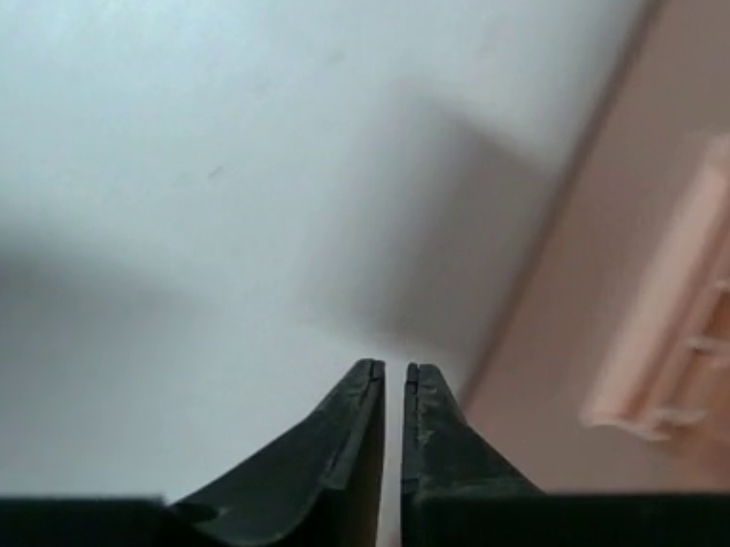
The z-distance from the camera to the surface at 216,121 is 22.9 centimeters.
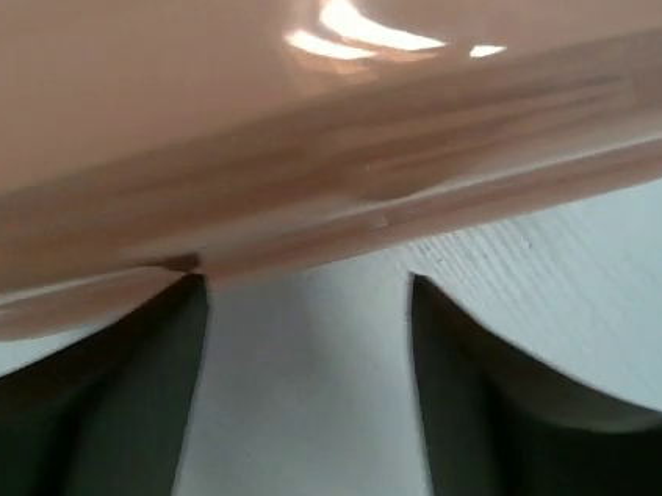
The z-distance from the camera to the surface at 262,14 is 26.6 centimeters.
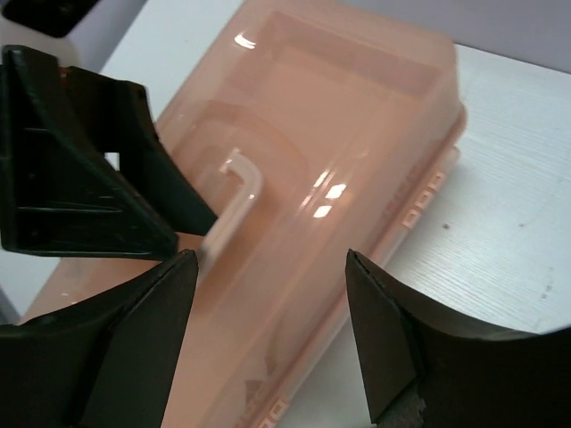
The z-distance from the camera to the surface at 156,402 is 10.3 centimeters.
